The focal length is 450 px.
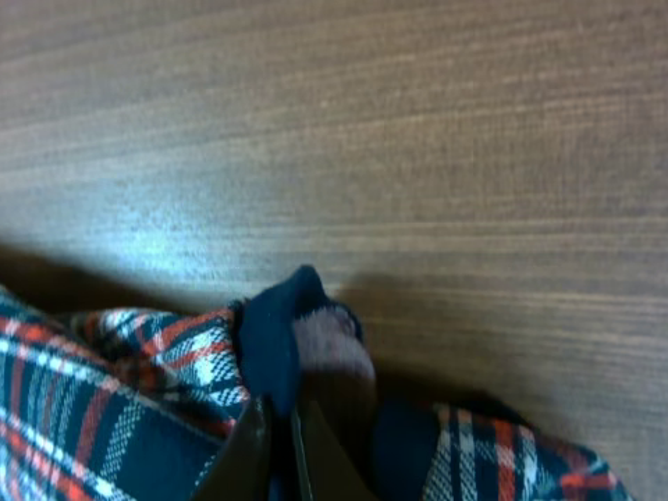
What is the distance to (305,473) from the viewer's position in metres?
0.061

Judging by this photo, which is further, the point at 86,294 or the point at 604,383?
the point at 86,294

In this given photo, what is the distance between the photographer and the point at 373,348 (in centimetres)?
18.4

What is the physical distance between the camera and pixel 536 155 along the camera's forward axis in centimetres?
17.4

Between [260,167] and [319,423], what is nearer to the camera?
[319,423]

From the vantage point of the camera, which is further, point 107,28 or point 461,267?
point 107,28

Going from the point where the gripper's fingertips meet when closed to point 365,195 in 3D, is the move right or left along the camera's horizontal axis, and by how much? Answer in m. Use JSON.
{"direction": "right", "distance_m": 0.022}

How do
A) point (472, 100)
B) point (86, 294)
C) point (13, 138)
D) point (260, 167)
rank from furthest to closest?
point (13, 138) → point (86, 294) → point (260, 167) → point (472, 100)

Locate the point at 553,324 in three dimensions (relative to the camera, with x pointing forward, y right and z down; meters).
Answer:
(0.168, 0.077, 0.026)

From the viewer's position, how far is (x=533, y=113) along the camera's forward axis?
175 mm

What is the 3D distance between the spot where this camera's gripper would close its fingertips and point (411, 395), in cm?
9.5

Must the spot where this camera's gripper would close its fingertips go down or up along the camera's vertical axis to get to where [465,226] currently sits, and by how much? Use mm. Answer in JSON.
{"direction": "up", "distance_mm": 44}

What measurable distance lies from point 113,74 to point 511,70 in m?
0.195

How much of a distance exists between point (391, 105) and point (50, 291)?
0.659 ft

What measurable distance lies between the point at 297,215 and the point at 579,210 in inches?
4.22

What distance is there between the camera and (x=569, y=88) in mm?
172

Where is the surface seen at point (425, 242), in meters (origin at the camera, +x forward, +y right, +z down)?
(0.182, 0.035, -0.003)

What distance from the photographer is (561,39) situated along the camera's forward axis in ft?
0.571

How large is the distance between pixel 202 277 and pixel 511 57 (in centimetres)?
15.8

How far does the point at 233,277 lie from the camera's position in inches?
7.99

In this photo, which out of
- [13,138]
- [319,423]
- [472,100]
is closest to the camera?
[319,423]

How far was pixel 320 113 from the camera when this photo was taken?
0.197 m

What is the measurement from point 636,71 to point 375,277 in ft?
0.384

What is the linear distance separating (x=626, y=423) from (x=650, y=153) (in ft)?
0.301

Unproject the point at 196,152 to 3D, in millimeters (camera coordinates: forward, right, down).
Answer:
(213, -67, -48)

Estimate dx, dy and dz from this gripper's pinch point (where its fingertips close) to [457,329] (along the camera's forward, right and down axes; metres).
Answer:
(0.082, 0.055, -0.005)

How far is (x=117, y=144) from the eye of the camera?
0.745 ft
